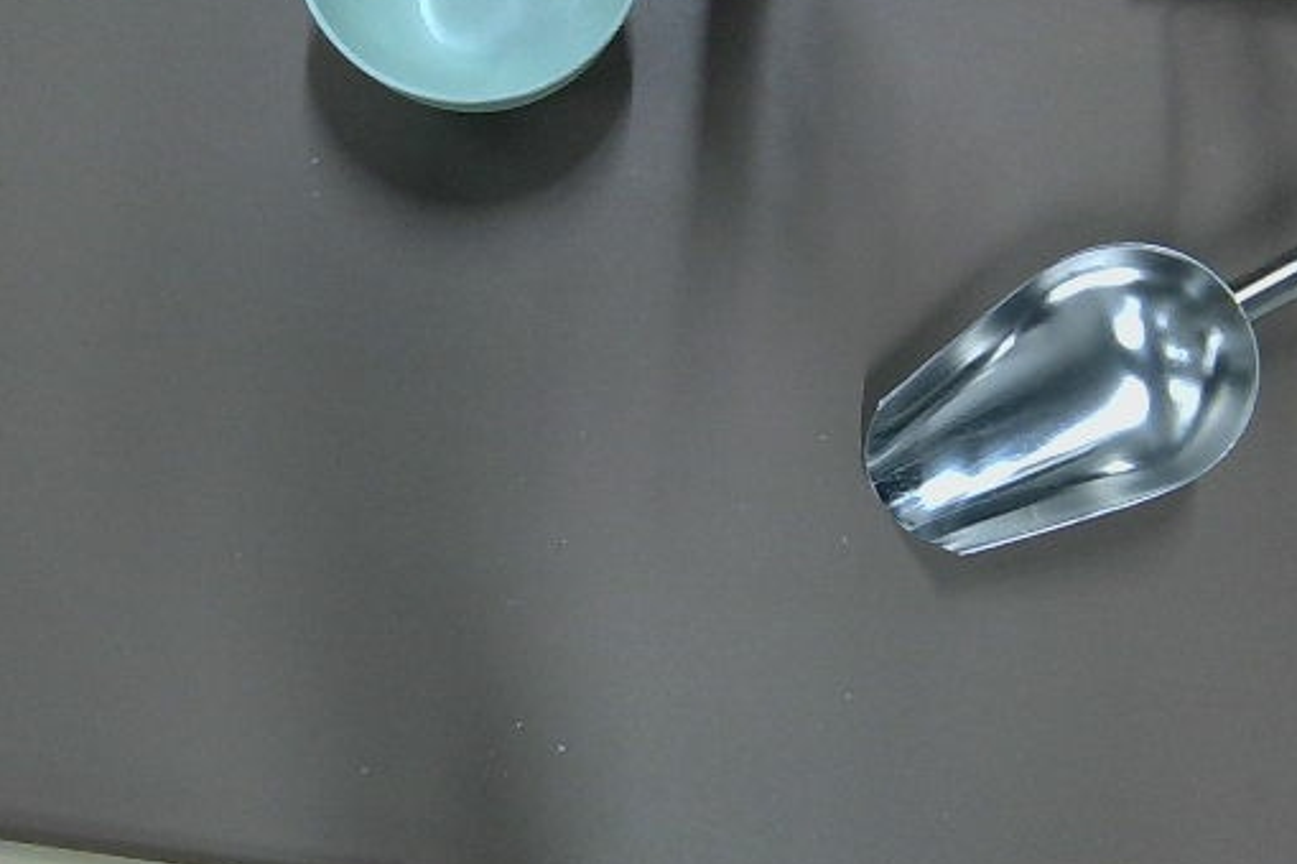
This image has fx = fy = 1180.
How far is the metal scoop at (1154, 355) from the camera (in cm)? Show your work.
Physical span: about 9.4 cm
Edge pixels: (1118, 245), (1195, 478)
Span in pixels = sqrt((1195 - 1118)^2 + (478 - 245)^2) = 245 px
Depth = focal length * physical span / span in pixels = 1180 * 9.4 / 245 = 45.3 cm
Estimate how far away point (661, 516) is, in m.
0.48
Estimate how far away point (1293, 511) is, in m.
0.48
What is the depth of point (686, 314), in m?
0.49
